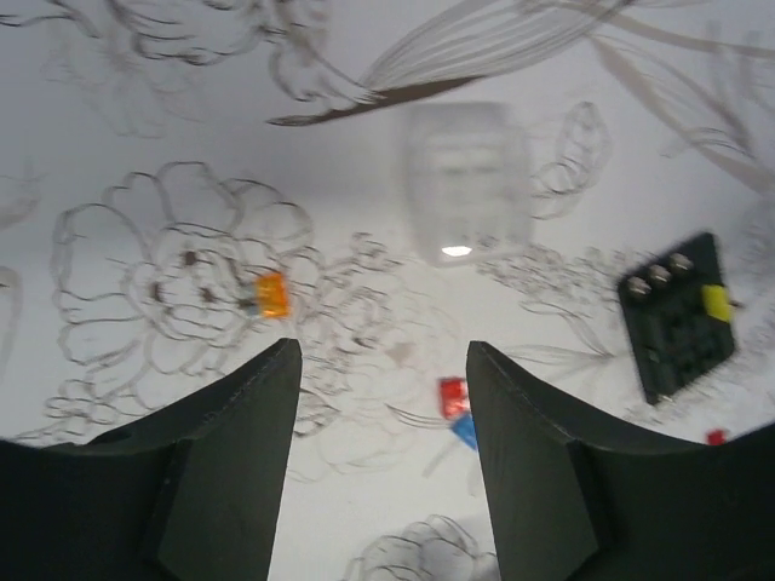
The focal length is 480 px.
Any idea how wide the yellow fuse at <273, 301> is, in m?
0.013 m.
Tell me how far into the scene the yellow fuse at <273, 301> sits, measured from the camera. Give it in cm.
21.0 cm.
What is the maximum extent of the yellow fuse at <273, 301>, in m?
0.019 m.
